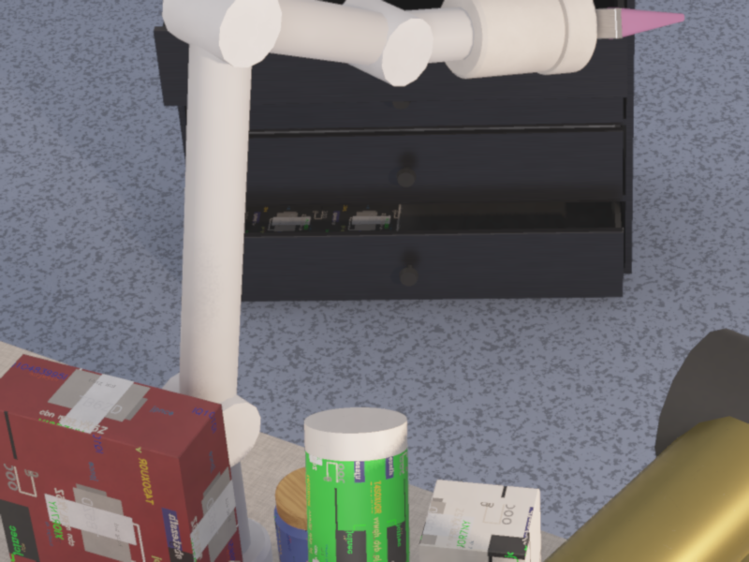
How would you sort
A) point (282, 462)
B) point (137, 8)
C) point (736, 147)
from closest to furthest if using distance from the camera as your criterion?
point (282, 462), point (736, 147), point (137, 8)

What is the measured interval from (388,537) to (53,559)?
43.6cm

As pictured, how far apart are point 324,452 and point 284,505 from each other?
0.356 m

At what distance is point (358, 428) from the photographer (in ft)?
3.678

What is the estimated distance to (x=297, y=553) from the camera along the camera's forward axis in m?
1.478

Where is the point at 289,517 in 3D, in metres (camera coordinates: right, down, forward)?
(-0.059, 0.165, 1.464)

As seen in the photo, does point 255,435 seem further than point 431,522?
Yes

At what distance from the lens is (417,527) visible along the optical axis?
5.361ft

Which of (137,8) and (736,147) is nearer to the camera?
(736,147)

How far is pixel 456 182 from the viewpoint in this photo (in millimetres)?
2975

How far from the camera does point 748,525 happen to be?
105.0 cm

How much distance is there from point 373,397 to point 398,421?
1.737 metres

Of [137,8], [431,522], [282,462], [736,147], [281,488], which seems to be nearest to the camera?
[431,522]

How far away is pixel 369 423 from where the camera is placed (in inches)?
44.50

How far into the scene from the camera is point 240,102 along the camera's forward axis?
137.8cm

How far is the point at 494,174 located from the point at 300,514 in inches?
61.09

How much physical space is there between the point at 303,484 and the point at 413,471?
126.6 centimetres

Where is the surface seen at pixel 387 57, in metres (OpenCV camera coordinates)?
(0.009, -0.164, 1.541)

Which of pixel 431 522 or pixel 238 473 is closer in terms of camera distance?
pixel 431 522

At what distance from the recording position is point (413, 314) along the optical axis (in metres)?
3.017

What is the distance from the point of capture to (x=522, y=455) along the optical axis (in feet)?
9.032

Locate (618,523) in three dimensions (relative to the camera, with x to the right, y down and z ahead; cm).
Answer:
(11.9, 11.9, 103.0)

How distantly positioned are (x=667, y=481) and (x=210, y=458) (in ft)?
1.466
